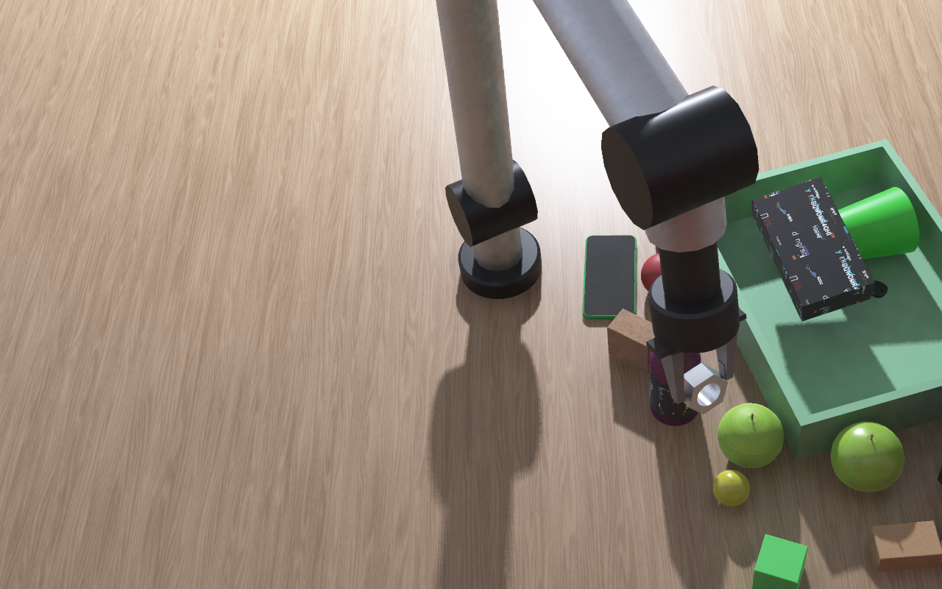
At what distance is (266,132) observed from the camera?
2050 millimetres

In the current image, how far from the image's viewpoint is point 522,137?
1.974 metres

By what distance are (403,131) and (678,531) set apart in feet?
2.661

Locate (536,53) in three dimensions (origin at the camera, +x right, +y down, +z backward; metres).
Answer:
(0.108, -0.394, -2.095)

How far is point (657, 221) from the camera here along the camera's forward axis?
1.014m

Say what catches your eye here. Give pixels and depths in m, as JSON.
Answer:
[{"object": "cup", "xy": [882, 224], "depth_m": 1.674}, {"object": "box", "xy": [631, 339], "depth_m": 1.632}]

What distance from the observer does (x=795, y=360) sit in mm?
1648

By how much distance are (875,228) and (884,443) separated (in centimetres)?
33.1

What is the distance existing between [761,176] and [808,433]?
1.336 ft

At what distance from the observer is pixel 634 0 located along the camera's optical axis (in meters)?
2.152

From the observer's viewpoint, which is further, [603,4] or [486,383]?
[486,383]

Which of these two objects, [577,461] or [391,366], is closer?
[577,461]

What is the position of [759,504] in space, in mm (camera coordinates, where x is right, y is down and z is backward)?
(344, 250, -1526)

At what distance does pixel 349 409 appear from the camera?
168.4 cm

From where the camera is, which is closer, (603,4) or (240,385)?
(603,4)

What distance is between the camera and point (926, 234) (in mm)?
1707

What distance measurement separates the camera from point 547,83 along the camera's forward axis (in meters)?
2.045

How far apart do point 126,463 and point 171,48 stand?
2.775ft
